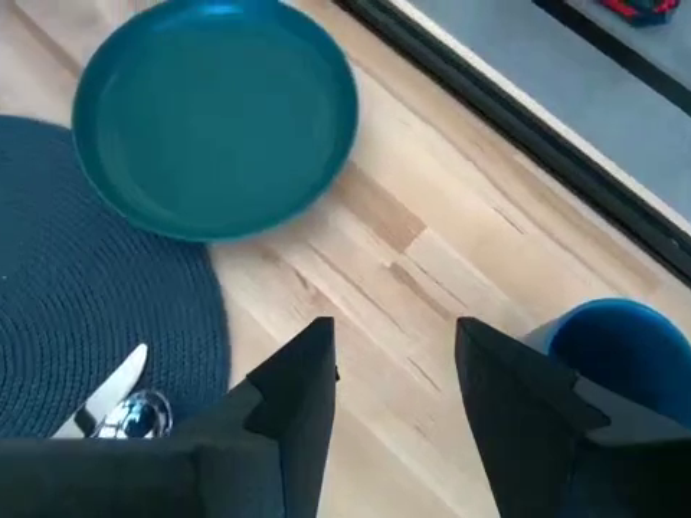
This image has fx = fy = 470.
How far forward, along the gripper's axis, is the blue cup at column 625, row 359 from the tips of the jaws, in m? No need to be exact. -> about 0.14 m
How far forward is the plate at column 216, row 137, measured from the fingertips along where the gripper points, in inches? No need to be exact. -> about 11 in
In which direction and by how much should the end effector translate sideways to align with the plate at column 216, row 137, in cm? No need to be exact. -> left 12 cm
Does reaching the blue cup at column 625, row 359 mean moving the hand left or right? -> right
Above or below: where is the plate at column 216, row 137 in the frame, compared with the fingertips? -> above
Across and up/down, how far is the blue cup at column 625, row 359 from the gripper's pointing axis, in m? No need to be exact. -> right 0.15 m, then down 0.09 m
